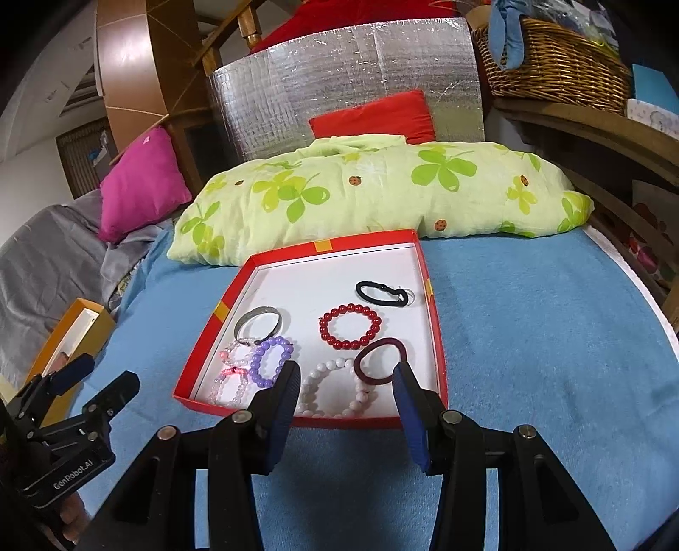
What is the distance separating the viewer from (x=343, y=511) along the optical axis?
0.15 meters

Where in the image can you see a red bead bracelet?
(324, 331)

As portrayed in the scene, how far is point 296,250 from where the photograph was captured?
0.40 m

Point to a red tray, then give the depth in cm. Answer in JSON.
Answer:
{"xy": [323, 246], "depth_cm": 39.2}

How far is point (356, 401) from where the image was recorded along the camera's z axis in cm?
20.9

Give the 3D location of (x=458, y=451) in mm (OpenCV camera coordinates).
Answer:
(33, 43, 60)

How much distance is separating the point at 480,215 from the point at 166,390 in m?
0.50

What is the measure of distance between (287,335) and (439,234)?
25.8cm

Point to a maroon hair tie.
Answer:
(358,368)

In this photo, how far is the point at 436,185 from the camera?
1.084 ft

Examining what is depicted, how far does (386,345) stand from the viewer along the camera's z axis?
252mm

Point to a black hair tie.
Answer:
(365, 292)

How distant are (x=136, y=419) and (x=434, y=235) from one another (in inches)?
19.65

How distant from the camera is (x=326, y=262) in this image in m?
0.39

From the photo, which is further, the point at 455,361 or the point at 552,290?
the point at 552,290

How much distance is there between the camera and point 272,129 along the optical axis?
0.84m

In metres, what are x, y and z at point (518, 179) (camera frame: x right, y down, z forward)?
(0.278, -0.192, 0.316)

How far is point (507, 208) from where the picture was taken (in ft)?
1.04

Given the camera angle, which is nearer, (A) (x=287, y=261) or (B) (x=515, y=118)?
(A) (x=287, y=261)

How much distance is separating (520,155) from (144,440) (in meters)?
0.71

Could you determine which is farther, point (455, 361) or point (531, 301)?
point (531, 301)
